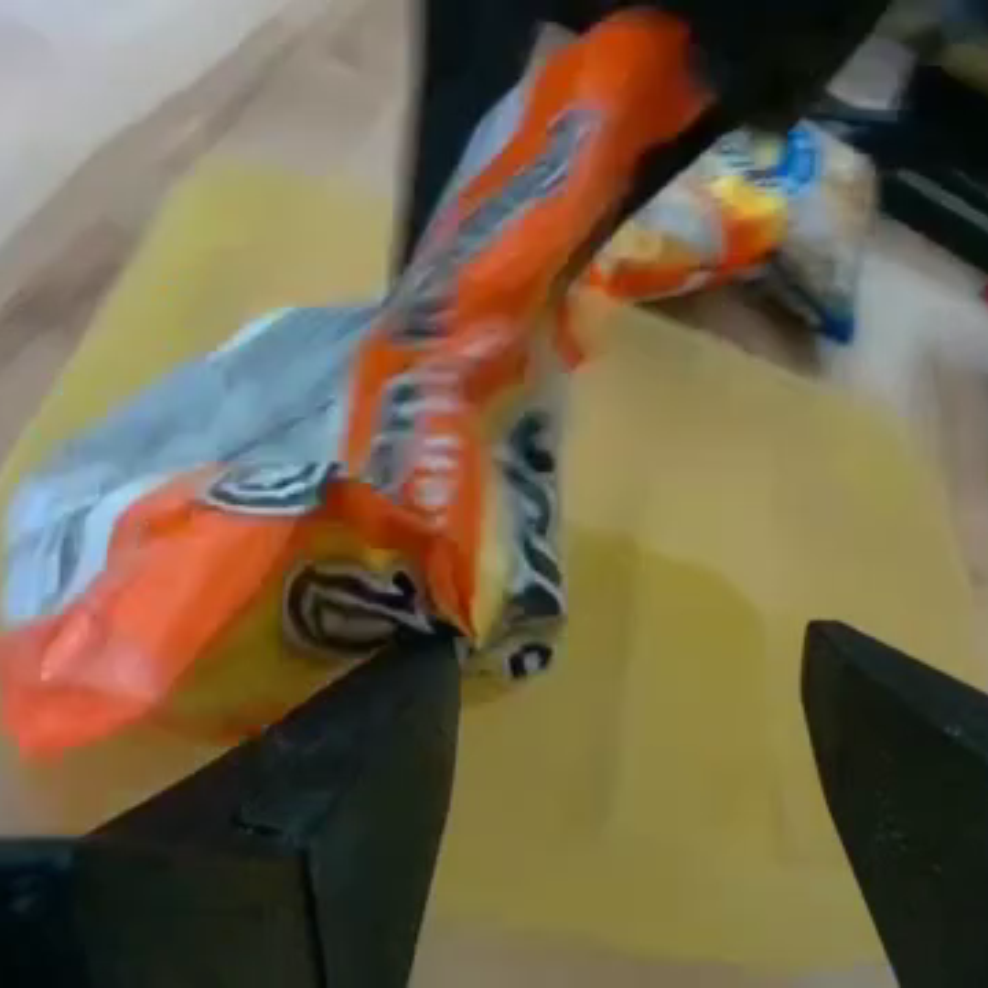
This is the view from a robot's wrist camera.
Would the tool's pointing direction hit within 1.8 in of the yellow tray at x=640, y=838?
No.
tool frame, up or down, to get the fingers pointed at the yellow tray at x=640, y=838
down
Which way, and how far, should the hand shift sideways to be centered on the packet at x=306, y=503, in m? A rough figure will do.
left by 0.04
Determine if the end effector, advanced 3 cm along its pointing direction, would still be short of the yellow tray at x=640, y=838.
Yes.
